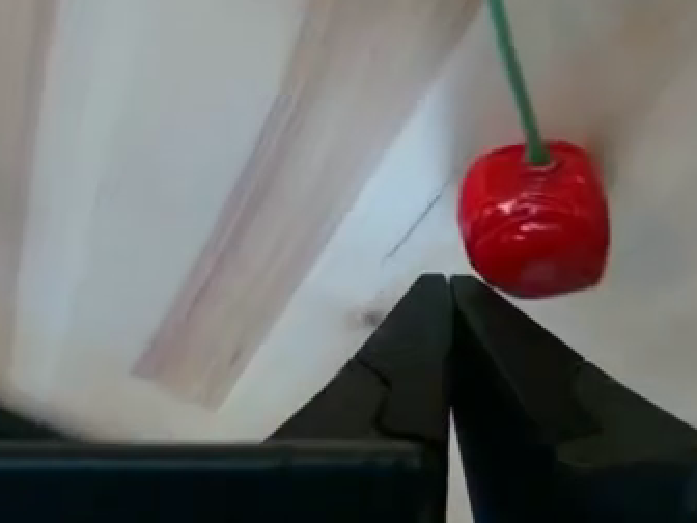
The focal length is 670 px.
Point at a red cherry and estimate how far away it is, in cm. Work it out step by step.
Position in the image: (532, 208)
Endpoints: (461, 228), (606, 213)
Size in pixels = sqrt((606 - 461)^2 + (228 - 213)^2) = 146 px
True size ≈ 2.1 cm
Depth = focal length * true size / size in pixels = 670 * 2.1 / 146 = 9.6 cm
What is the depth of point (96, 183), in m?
0.13
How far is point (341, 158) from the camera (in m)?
0.11
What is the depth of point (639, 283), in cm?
11.8
